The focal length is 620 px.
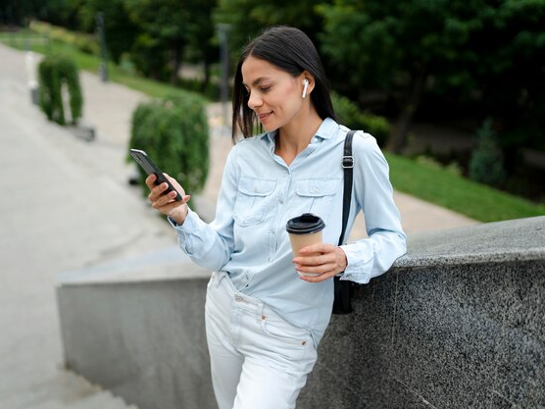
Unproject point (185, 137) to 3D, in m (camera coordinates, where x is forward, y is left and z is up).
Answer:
(7.86, 1.10, 0.85)

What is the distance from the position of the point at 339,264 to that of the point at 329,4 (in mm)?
15961

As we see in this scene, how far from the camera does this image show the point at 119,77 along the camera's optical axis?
86.9 ft

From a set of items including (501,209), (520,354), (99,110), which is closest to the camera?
(520,354)

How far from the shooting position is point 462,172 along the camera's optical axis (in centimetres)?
1533

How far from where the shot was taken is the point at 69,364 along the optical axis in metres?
4.90

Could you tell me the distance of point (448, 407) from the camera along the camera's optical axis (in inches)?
69.3

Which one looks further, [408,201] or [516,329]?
[408,201]

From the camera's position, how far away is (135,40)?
31.3m

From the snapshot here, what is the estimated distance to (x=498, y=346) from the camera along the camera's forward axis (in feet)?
5.11

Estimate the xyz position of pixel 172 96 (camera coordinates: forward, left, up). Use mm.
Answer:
(8082, 1313, 1409)

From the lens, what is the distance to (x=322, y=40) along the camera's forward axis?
16.7 metres

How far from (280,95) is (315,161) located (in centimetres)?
21

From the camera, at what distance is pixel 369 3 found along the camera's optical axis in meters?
13.7

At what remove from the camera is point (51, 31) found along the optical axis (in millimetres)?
41178

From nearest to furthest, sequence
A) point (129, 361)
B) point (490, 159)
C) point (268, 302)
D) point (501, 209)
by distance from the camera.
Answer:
point (268, 302) → point (129, 361) → point (501, 209) → point (490, 159)

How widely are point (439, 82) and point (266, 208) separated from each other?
13.9 meters

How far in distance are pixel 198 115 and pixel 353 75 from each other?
10173 millimetres

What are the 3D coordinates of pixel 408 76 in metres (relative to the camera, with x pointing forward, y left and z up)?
(20.43, -4.46, 4.19)

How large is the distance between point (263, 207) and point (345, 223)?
9.7 inches

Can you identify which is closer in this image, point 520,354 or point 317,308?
point 520,354

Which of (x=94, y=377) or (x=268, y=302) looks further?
(x=94, y=377)

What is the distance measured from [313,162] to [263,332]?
517 mm
